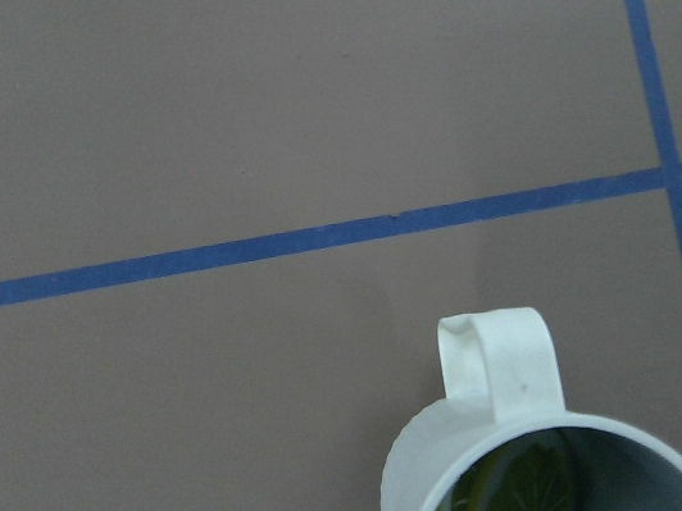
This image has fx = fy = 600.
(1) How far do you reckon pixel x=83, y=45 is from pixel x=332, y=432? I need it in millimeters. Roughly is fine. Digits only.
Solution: 201
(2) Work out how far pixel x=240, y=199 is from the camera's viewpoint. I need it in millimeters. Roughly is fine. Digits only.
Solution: 262
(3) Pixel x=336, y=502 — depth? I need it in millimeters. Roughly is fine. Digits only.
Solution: 252
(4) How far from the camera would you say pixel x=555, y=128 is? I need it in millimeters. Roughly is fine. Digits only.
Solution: 274
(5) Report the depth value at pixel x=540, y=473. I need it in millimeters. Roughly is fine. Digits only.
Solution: 214
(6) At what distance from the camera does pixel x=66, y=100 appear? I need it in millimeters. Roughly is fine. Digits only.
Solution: 262
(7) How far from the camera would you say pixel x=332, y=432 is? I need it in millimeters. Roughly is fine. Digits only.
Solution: 255
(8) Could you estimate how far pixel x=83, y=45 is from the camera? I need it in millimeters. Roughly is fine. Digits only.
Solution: 265
